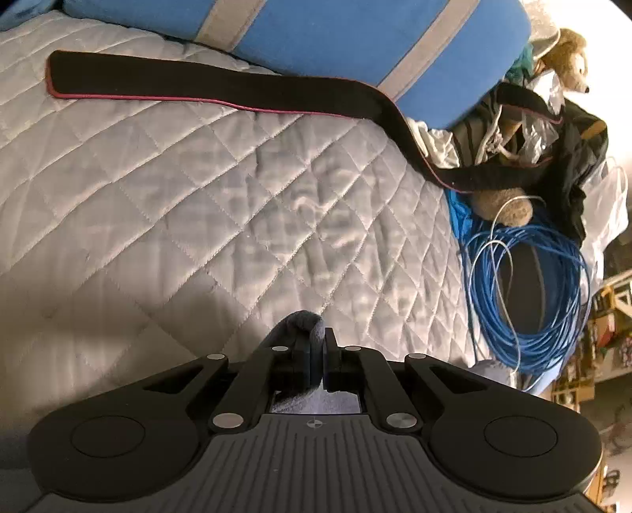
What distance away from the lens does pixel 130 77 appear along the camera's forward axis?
0.541 ft

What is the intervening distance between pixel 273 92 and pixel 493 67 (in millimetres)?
352

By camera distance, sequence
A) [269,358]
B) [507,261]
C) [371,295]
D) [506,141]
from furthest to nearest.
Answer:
[507,261]
[506,141]
[371,295]
[269,358]

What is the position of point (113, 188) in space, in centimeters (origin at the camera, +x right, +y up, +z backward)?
(-12.9, 5.0, -15.4)

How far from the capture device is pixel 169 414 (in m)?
0.06

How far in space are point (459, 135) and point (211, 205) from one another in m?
0.43

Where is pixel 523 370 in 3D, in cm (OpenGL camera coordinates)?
(38.2, -19.0, -40.9)

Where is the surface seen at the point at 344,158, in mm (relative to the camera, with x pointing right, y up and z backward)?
(32, 108, -280)

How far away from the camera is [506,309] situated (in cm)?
46.5

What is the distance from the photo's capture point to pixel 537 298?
43.7cm

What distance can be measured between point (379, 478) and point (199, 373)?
0.06 meters

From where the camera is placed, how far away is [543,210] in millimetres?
426

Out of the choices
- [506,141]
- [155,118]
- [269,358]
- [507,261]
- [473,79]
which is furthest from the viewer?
[507,261]

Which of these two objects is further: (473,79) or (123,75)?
(473,79)

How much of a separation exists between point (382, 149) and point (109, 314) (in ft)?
1.05

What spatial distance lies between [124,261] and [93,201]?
0.05m

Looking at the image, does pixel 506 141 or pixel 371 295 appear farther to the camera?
pixel 506 141

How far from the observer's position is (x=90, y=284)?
0.431ft

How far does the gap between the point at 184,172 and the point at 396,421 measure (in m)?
0.20

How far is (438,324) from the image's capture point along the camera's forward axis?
1.046ft

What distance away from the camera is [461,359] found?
0.34m

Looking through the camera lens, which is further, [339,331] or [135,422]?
[339,331]

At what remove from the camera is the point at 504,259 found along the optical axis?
464 millimetres
